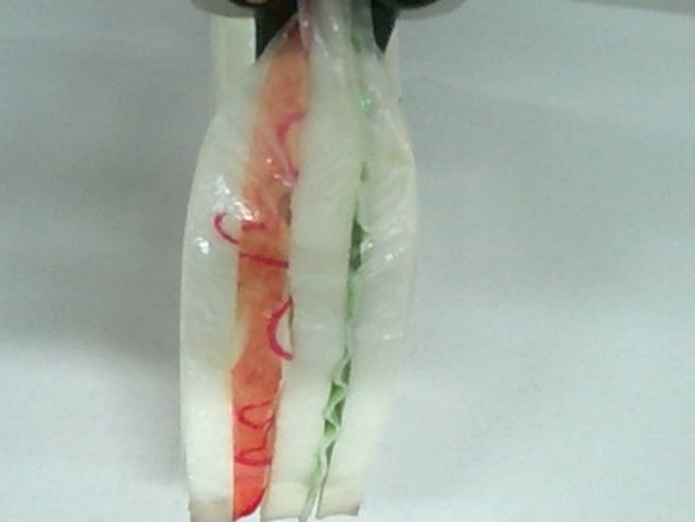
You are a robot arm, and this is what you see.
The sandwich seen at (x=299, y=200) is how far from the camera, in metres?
0.131 m
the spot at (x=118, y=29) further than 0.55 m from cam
nope
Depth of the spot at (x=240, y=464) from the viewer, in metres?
0.156 m
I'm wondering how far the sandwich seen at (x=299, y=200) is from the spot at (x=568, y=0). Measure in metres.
0.229 m
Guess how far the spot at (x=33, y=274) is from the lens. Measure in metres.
0.249 m
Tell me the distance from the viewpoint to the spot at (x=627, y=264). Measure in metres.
0.283 m
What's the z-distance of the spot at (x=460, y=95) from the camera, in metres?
0.295 m
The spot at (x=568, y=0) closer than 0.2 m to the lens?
nope
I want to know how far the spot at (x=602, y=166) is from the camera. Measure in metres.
0.294 m
